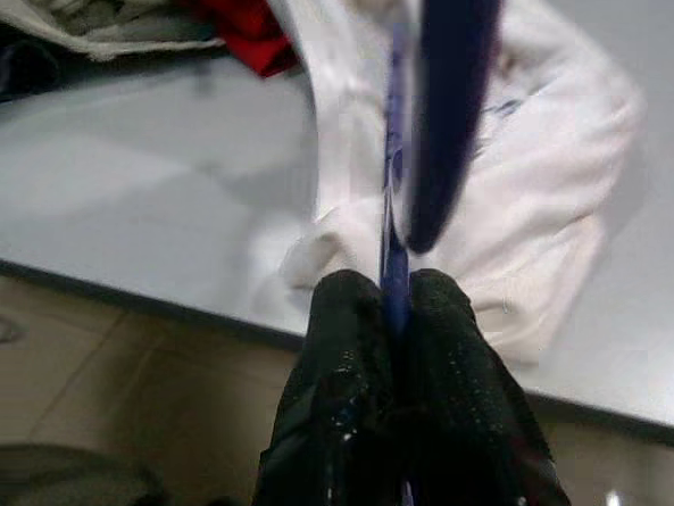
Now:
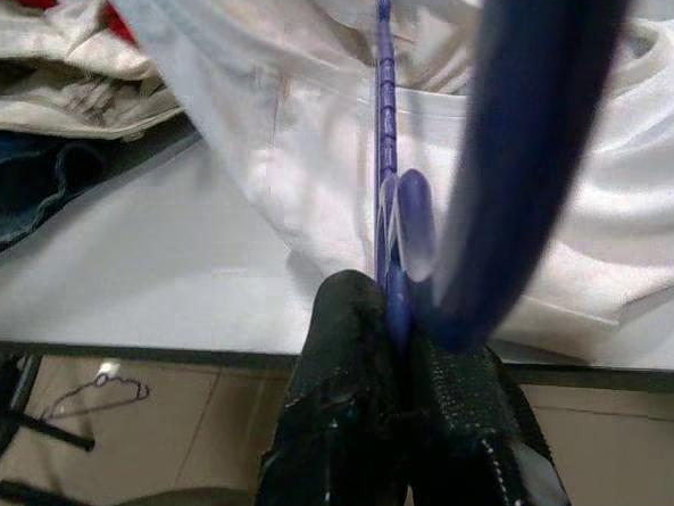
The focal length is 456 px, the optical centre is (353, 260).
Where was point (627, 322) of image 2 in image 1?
[549, 339]
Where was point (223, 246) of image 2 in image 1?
[181, 189]
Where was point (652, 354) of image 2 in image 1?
[565, 371]
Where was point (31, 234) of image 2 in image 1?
out of view
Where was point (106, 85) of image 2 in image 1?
out of view
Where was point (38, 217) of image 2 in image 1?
out of view
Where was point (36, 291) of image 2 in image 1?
out of view
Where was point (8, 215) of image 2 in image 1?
out of view
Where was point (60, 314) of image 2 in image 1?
out of view
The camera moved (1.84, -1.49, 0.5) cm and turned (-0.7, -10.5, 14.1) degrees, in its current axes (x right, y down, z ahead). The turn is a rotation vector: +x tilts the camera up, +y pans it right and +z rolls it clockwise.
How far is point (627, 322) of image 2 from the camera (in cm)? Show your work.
Same point in image 1: (549, 339)
Lens distortion: small
With the camera's turn undone = (549, 339) rotated by (0.7, 10.5, -14.1) degrees = (671, 275)
Disparity in y = 275 - 322 = -47 px
Pixels from centre = 275 - 260 = 15 px
Depth = (focal length * move down - pixels from centre * move ahead) / disparity = (456 * (-1.49) - 15 * 0.5) / (-47) = (-679.44 - 7.5) / (-47) = -686.94 / (-47) = 14.6 cm
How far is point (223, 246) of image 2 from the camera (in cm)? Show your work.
Same point in image 1: (181, 189)
Lens distortion: small
With the camera's turn undone = (181, 189) rotated by (0.7, 10.5, -14.1) degrees = (258, 219)
Disparity in x = 258 - 223 = 35 px
Pixels from centre = 258 - 353 = -95 px
Depth = (focal length * move right - pixels from centre * move ahead) / disparity = (456 * 1.84 - (-95) * 0.5) / 35 = (839.04 - (-47.5)) / 35 = 886.54 / 35 = 25.3 cm
